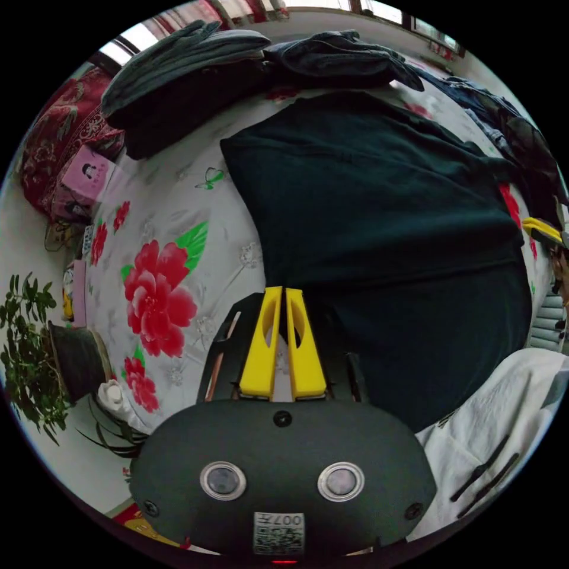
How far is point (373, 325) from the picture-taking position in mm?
183

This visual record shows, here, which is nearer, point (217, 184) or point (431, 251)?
point (431, 251)

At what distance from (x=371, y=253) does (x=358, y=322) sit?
83 mm

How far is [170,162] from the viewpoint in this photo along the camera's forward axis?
268mm

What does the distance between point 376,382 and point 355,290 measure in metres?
0.121

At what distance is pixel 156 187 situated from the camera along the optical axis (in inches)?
10.56

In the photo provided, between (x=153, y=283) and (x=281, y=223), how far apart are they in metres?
0.254

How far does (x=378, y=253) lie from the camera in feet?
0.588

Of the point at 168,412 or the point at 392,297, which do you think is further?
the point at 168,412

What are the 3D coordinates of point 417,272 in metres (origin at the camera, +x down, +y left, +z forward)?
(-0.022, -0.166, 0.174)

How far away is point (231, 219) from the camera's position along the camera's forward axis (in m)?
0.227

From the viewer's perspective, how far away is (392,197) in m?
0.180

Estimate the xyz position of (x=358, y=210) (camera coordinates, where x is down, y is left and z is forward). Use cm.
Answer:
(-9.9, -9.0, 18.6)

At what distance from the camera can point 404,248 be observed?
0.173m

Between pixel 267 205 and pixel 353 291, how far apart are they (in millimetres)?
153

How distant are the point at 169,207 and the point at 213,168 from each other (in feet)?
0.371

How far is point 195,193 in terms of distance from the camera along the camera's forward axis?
0.243m

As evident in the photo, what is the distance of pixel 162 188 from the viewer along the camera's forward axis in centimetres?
26.3

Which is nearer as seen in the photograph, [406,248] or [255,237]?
[406,248]

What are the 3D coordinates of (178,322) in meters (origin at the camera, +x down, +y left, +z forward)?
(0.053, 0.177, 0.235)

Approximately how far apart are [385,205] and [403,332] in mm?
163
